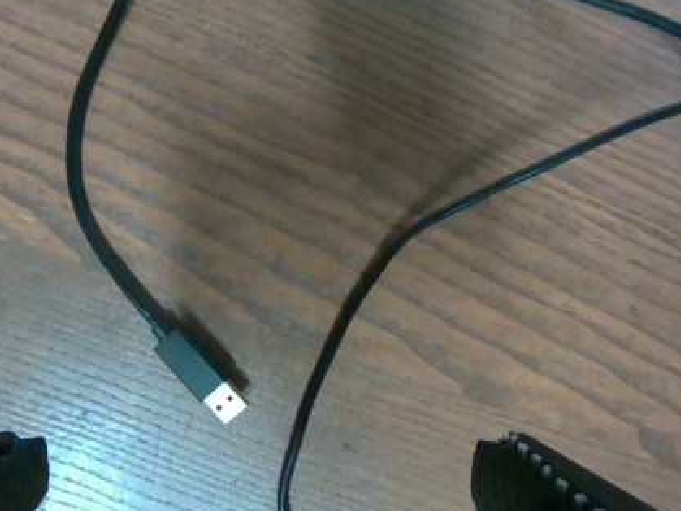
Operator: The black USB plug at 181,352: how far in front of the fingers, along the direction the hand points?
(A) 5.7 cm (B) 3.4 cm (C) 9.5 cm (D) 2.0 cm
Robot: (C) 9.5 cm
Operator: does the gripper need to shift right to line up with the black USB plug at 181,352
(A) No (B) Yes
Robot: (A) No
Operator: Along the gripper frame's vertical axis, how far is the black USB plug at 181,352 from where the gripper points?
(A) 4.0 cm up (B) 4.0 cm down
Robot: (B) 4.0 cm down
